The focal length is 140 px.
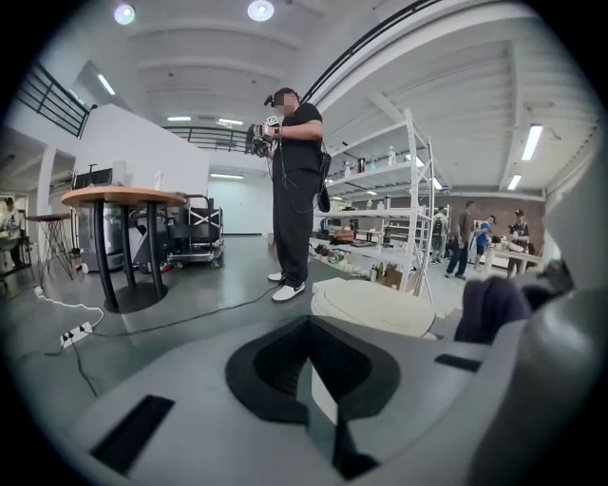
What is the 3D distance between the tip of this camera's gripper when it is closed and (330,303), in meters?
0.191

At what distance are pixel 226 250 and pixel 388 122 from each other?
13.141ft

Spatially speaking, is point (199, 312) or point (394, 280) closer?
point (199, 312)

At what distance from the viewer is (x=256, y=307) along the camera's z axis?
3.035ft

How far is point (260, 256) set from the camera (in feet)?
7.523

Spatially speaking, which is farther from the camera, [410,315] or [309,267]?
[309,267]

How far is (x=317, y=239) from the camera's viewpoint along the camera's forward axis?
232.6cm

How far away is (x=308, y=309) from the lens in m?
0.941

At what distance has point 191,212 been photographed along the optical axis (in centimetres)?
188.4

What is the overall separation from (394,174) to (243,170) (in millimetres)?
4875

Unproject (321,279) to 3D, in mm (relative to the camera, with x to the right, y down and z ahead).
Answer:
(164, 367, 1476)

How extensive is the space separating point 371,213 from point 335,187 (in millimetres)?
888

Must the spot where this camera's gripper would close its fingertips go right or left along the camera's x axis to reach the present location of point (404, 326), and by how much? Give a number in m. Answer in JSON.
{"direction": "right", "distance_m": 0.157}

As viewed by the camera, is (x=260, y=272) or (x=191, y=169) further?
(x=191, y=169)

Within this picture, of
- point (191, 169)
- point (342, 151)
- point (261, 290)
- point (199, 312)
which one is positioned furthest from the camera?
point (191, 169)

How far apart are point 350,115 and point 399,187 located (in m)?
1.705

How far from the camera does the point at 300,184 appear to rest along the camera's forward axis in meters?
0.932

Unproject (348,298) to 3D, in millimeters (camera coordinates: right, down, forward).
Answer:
(94, 120, 301)

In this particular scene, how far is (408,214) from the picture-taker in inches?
40.91

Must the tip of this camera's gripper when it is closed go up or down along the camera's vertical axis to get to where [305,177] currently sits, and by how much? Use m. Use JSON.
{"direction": "up", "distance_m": 0.522}

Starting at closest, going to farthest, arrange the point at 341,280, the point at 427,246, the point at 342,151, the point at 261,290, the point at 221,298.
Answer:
the point at 341,280
the point at 221,298
the point at 261,290
the point at 427,246
the point at 342,151

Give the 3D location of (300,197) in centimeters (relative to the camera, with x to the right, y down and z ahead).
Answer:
(-3.6, -32.0, 94.7)

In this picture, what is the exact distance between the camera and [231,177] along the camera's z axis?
481.9 cm

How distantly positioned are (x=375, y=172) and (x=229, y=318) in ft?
5.790

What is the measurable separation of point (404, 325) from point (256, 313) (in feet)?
2.863

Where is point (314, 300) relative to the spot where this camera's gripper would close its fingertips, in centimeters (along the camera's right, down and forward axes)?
(1.3, 7.7, 21.2)

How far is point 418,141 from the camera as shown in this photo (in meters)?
1.137
